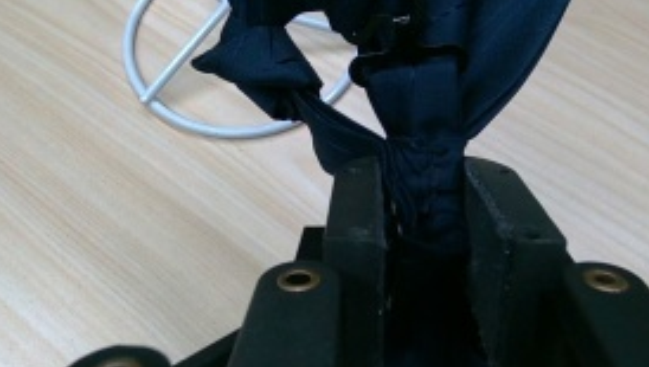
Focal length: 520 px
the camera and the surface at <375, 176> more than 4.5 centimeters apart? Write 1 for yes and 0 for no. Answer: 1
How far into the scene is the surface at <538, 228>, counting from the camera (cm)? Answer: 6.9
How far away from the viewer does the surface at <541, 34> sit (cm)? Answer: 9.0
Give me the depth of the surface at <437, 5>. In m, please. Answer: 0.095
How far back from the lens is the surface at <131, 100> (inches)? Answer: 11.4
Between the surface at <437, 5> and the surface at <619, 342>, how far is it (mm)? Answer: 67
